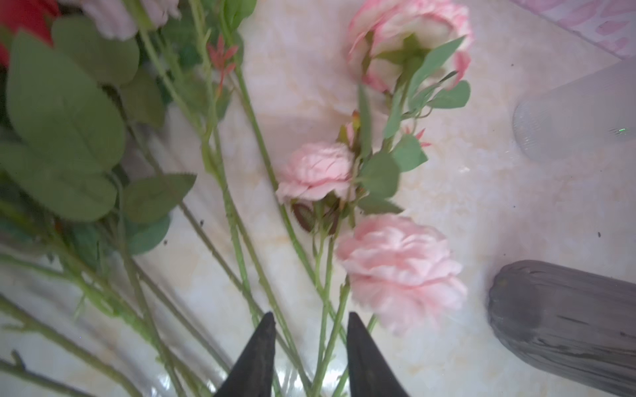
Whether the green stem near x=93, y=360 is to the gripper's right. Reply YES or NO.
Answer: NO
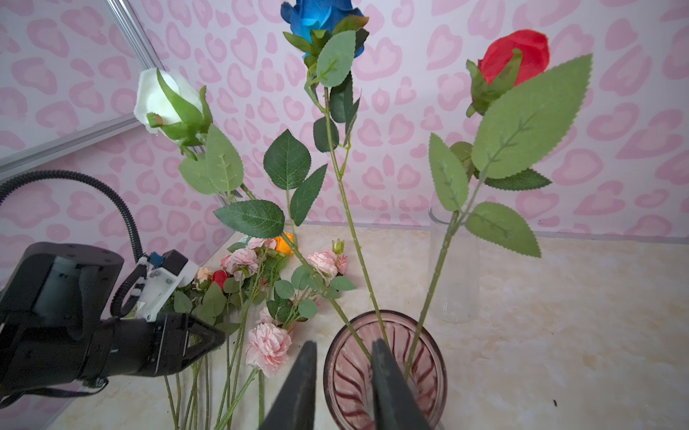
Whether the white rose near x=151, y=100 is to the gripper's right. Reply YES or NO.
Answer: NO
